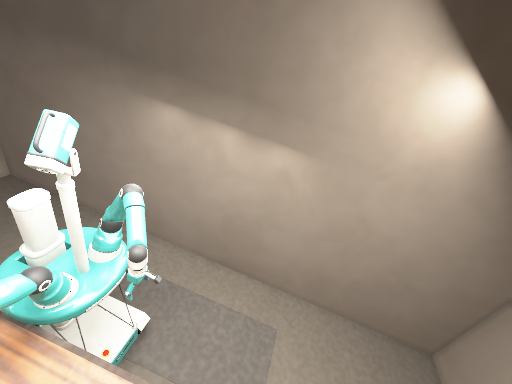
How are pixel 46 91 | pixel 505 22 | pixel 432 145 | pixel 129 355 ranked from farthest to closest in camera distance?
pixel 46 91, pixel 129 355, pixel 432 145, pixel 505 22

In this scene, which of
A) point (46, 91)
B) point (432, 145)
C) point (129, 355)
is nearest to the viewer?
point (432, 145)

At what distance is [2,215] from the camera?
91.29 inches

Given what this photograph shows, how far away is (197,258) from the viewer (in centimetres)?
250.4

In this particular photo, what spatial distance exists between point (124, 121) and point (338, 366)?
270.8 centimetres

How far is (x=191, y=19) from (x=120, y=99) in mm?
864

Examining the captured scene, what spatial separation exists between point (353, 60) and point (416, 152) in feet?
2.269

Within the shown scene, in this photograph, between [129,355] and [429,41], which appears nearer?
[429,41]

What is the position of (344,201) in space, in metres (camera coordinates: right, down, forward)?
(0.664, 0.071, 1.799)

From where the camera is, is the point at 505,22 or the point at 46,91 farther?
the point at 46,91

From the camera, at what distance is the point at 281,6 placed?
53.19 inches

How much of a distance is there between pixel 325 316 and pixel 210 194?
1.625 metres

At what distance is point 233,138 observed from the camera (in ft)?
5.927

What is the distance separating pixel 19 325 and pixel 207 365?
3.946 feet

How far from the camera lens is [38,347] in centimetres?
97.4

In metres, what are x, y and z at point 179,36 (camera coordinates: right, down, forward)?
(-0.502, -1.021, 1.573)

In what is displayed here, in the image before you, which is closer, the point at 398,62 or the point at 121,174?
the point at 398,62

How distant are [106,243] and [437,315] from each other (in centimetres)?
259.7

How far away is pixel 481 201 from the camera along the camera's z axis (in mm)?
1540

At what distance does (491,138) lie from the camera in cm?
137.1

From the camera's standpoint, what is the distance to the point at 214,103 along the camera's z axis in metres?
1.720

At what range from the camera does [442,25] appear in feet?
3.963

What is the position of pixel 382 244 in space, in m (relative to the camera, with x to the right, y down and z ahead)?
(0.993, 0.412, 1.881)
